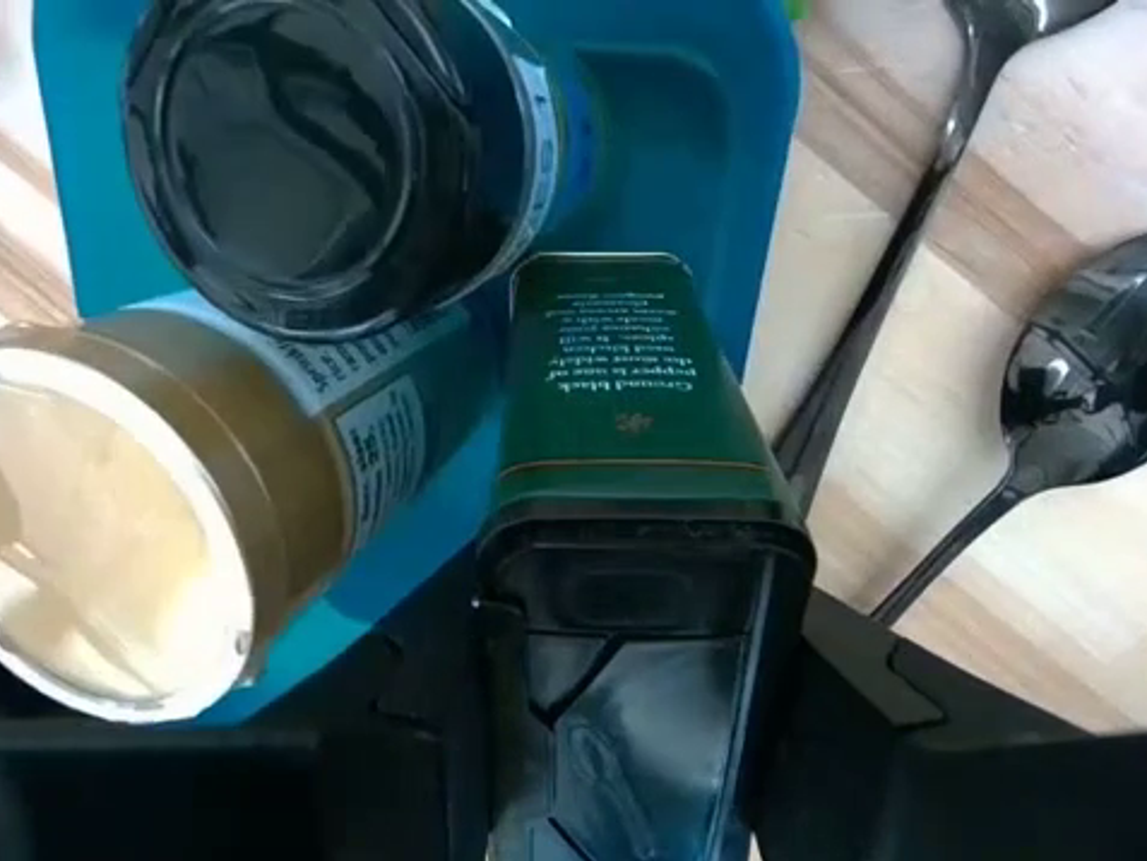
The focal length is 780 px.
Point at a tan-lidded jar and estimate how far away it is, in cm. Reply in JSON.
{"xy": [157, 460], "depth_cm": 9.9}
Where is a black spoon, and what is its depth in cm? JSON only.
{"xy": [1119, 361], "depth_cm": 16.3}
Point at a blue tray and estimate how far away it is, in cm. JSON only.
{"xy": [691, 68], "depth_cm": 16.4}
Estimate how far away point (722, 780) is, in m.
0.080
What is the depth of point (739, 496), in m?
0.074
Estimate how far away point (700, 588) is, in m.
0.072
